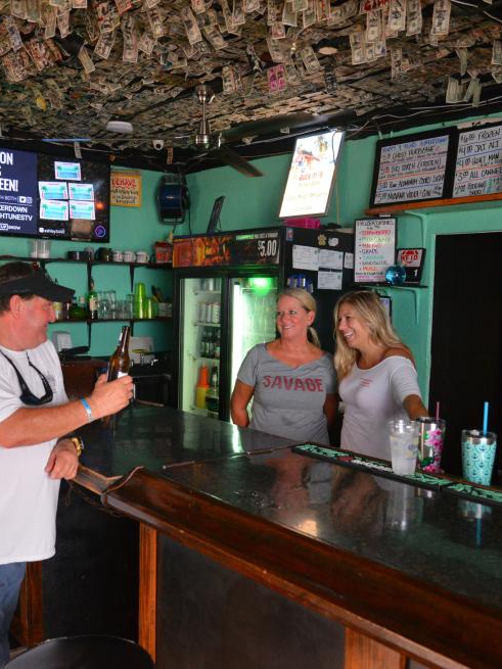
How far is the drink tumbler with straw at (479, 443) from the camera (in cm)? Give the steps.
Edges: (484, 402), (484, 486)
Physical size: about 25.4 cm
Apparent size = 486 - 402 = 84 px
Focal length: about 670 px
Depth = focal length * physical size / apparent size = 670 * 25.4 / 84 = 202.6 cm
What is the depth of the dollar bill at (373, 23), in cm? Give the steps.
Edges: (372, 8), (374, 41)
Physical size: about 16.1 cm
Apparent size = sqrt((374 - 372)^2 + (41 - 8)^2) = 33 px
Depth = focal length * physical size / apparent size = 670 * 16.1 / 33 = 326.9 cm
